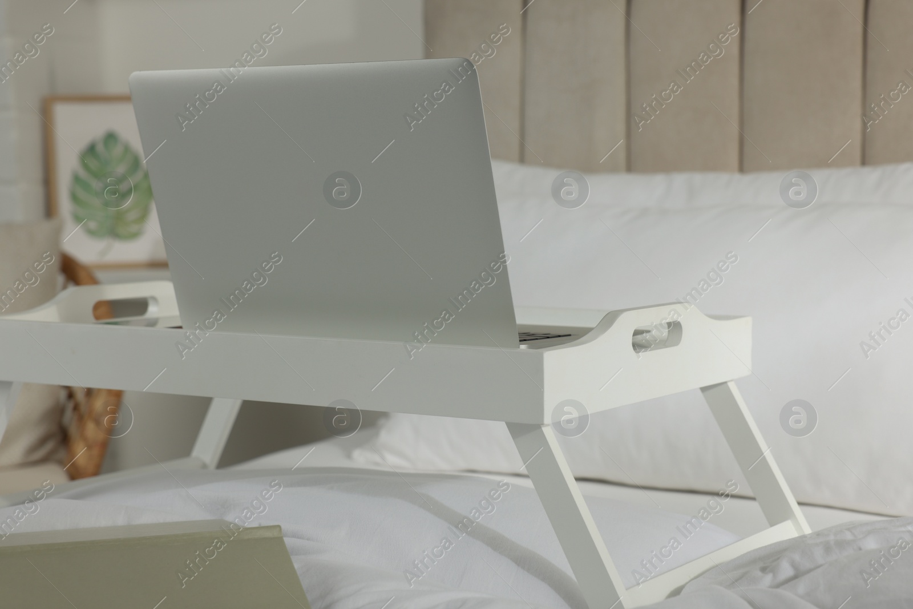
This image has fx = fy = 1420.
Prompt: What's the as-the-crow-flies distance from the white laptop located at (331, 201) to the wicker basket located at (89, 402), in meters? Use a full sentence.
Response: The distance separating the white laptop located at (331, 201) and the wicker basket located at (89, 402) is roughly 0.90 m.

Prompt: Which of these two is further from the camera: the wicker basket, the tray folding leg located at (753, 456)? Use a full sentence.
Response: Comparing the tray folding leg located at (753, 456) and the wicker basket, the more distant object is the wicker basket.

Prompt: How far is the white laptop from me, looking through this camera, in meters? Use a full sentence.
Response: Measured from the camera, the white laptop is 1.36 m away.

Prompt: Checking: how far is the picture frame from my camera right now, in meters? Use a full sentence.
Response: Seen from the camera, the picture frame lies at a depth of 2.55 m.

